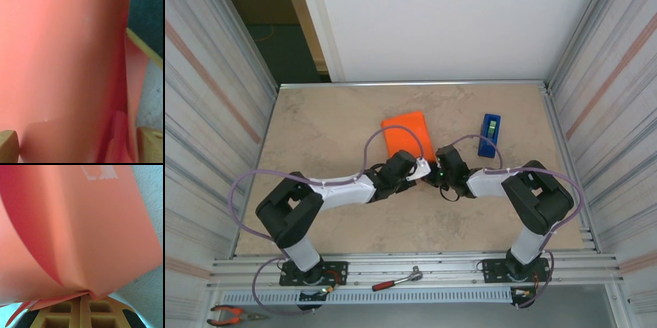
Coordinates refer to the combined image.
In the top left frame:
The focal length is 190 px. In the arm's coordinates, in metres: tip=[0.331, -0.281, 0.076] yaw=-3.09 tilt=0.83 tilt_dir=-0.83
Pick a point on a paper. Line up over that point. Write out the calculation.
Paper: pixel (26, 47)
Going straight down, the gripper lands at: (75, 135)
Error right in the image ≈ -0.034 m
Error up in the image ≈ 0.048 m
Image right, in the arm's axes = (cos(yaw), sin(yaw)) = (cos(-3.09), sin(-3.09)) = (-0.999, -0.052)
Image up, in the arm's axes = (-sin(yaw), cos(yaw)) = (0.052, -0.999)
Move = error right × image right + error up × image up = -0.034 × (-0.999, -0.052) + 0.048 × (0.052, -0.999) = (0.036, -0.046) m
New position = tip + move = (0.331, -0.281) + (0.036, -0.046) = (0.367, -0.327) m
Distance to move = √(0.036² + (-0.046)²) = 0.058 m
Lined up to begin with (within 0.02 m)? 0.058 ≥ 0.02, so no
